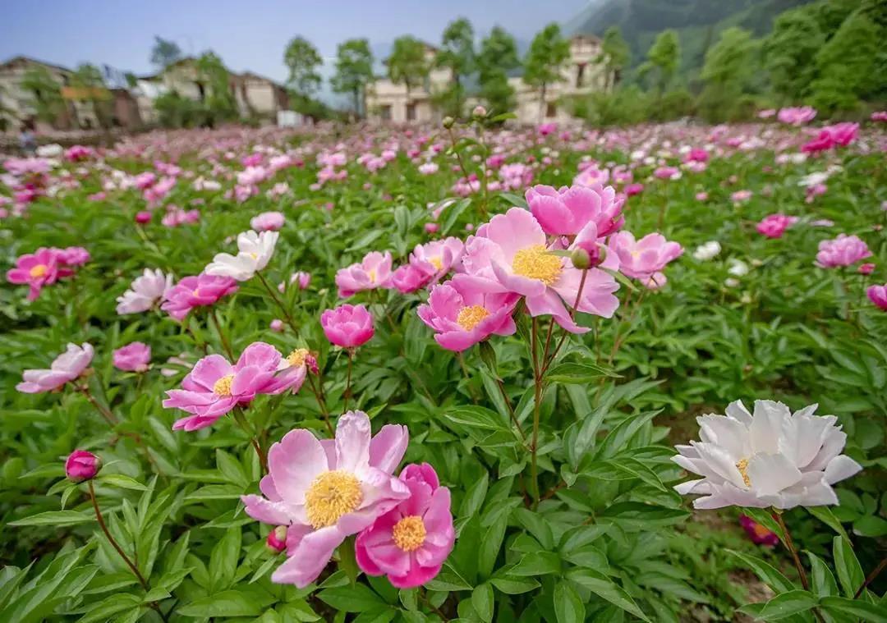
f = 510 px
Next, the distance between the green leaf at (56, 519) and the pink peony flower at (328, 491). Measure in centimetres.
about 28.3 centimeters
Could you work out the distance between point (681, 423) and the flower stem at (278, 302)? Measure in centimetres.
about 64.5 centimeters
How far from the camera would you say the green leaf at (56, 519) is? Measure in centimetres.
about 42.7 centimeters
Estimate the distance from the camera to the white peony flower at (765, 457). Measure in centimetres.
about 31.5 centimeters
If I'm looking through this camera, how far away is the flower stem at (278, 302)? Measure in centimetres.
about 54.2 centimeters
